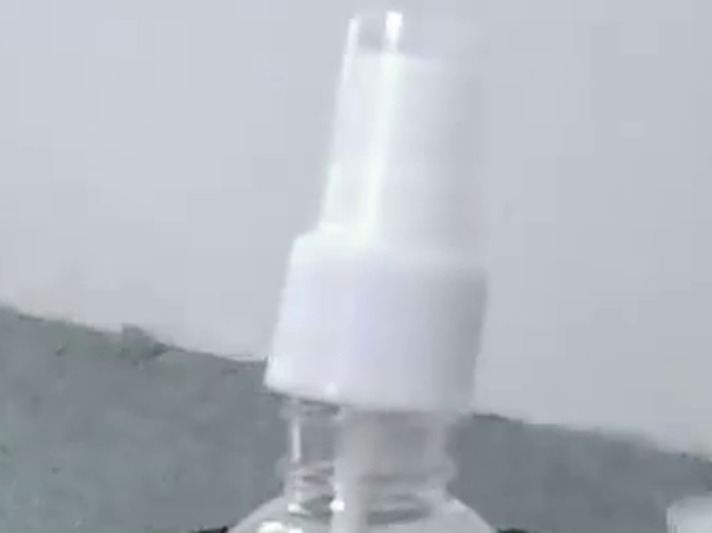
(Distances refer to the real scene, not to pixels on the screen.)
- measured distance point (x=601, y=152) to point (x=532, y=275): 2.9 inches.
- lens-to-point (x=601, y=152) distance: 17.1 inches.
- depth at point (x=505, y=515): 16.5 inches.
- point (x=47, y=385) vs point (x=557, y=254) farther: Point (x=47, y=385).
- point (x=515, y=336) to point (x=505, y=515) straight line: 4.3 inches.
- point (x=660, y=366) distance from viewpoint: 18.2 inches.
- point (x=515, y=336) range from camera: 19.5 inches.
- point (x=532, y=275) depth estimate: 18.7 inches.
